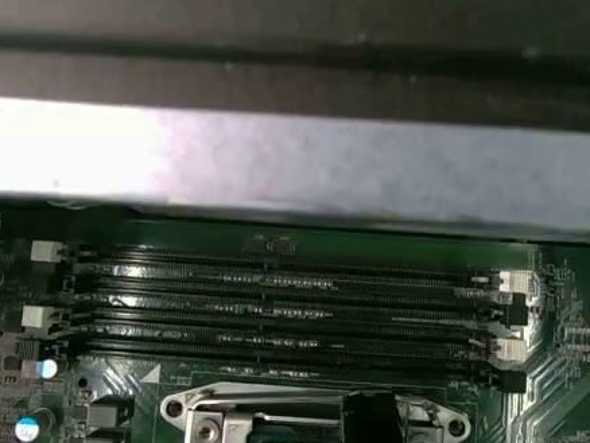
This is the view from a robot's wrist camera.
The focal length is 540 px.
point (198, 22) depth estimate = 3.6cm
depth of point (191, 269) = 18.5cm
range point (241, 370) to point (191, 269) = 3.8cm
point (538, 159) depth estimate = 3.4cm
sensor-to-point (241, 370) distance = 18.1cm
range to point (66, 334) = 18.0cm
